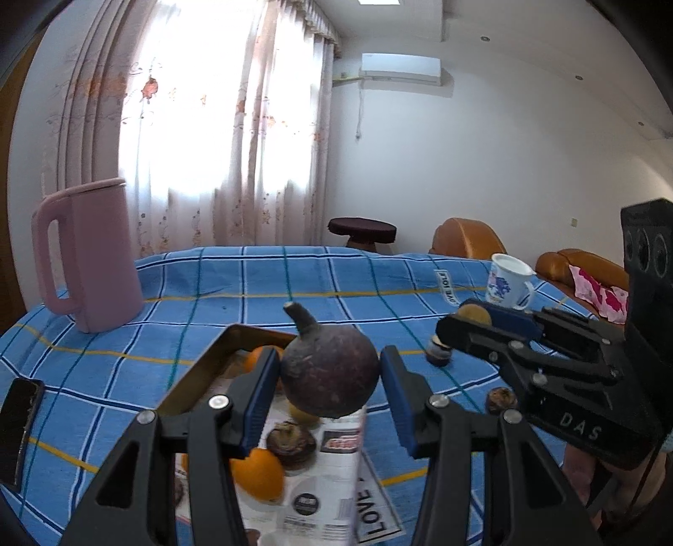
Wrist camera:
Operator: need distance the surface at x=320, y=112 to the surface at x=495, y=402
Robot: 254.4 cm.
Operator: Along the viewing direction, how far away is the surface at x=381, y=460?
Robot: 17.1 cm.
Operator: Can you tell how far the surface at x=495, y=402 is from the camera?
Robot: 20.5 cm.
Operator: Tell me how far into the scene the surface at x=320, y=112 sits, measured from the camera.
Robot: 201.5 cm.
